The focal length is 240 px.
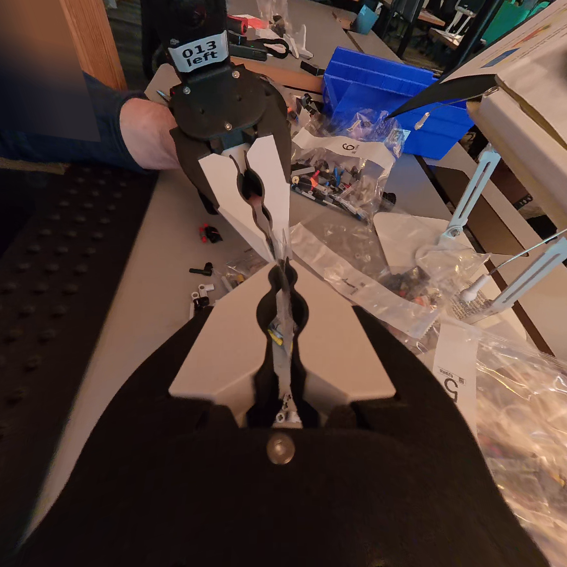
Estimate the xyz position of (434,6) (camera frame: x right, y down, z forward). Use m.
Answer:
(2.581, -4.751, 4.073)

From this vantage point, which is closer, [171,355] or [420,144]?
[171,355]

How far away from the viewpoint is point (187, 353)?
7.5 centimetres

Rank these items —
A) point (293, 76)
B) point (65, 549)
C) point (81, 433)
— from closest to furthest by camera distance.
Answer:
1. point (65, 549)
2. point (81, 433)
3. point (293, 76)

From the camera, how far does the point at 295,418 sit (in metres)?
0.207

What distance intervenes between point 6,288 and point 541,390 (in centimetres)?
48.6

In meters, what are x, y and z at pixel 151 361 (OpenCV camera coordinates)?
(-0.040, 0.024, 0.072)

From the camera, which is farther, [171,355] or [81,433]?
[81,433]

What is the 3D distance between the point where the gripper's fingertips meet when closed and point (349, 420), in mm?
107

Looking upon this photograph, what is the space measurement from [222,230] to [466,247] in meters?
0.378

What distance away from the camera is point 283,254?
182mm

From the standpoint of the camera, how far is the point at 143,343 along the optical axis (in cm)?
22.0

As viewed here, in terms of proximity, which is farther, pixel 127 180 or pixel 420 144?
pixel 420 144

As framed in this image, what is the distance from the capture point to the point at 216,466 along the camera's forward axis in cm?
4.7

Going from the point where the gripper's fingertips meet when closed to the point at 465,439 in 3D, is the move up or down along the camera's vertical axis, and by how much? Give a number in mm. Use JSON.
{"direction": "down", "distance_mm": 51}

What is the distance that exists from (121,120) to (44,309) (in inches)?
8.51

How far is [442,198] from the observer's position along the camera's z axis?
471 mm

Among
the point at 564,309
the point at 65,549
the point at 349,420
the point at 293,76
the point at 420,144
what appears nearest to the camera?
the point at 65,549

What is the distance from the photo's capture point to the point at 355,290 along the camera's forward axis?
0.914ft

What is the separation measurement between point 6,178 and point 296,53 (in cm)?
71.6

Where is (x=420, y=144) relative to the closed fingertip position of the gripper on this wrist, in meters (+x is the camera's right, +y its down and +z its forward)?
(0.297, -0.288, 0.365)

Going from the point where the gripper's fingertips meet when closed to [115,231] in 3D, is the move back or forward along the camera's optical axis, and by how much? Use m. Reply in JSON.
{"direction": "forward", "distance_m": 0.106}

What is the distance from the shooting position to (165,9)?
0.124 meters

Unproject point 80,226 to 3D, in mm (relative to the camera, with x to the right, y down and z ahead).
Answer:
(-213, -60, 250)

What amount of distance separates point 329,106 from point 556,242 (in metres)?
0.469

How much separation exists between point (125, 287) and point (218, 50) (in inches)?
8.65

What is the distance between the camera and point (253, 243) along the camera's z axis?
0.616ft
